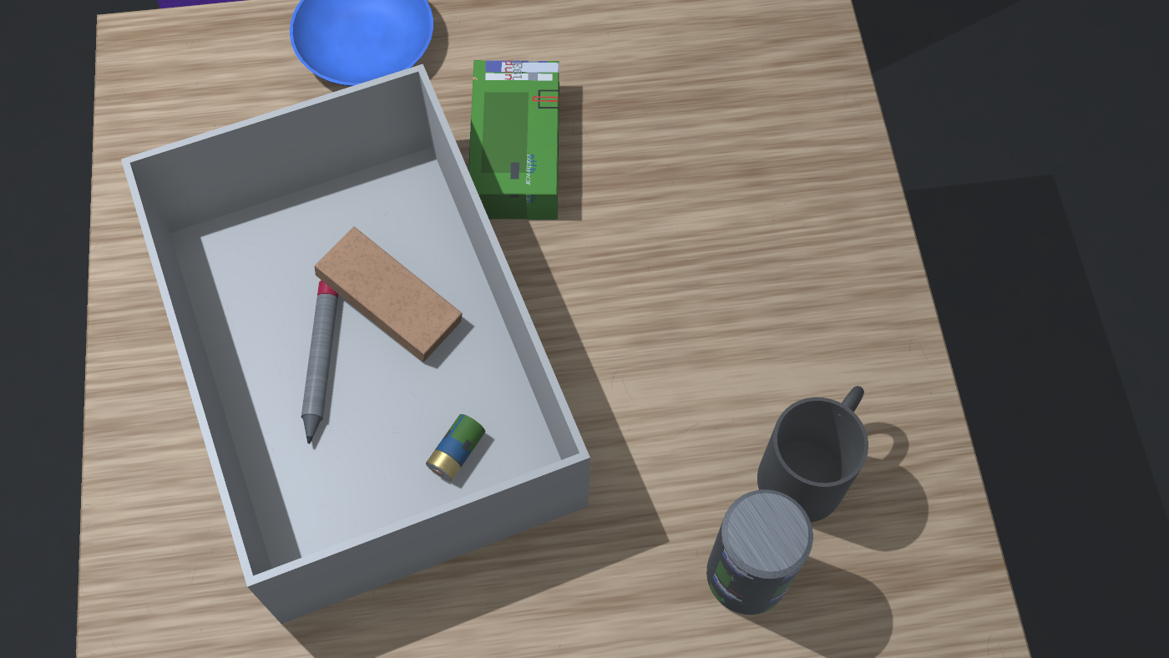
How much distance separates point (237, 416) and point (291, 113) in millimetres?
258

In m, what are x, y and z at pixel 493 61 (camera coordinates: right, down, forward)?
(-0.084, -0.247, 1.200)

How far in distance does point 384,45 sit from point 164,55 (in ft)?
0.696

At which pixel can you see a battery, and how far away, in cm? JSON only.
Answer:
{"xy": [455, 447], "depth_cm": 105.8}

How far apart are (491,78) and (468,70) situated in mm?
67

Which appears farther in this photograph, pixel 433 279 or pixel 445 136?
pixel 433 279

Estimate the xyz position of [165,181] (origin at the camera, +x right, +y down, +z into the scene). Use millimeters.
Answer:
(-354, -125, 1102)

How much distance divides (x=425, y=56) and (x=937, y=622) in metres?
0.696

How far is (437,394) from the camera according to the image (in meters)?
1.105

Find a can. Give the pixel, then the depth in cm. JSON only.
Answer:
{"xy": [758, 551], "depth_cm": 92.8}

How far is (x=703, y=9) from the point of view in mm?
1285

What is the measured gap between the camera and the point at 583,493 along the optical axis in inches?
40.63

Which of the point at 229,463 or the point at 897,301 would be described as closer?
the point at 229,463

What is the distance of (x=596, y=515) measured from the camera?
106.5 cm

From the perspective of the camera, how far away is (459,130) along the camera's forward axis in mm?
1222

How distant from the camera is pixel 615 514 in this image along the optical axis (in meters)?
1.065

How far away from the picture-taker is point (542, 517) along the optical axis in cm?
104.4

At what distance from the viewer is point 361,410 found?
109.8 centimetres

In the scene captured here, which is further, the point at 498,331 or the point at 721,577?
the point at 498,331
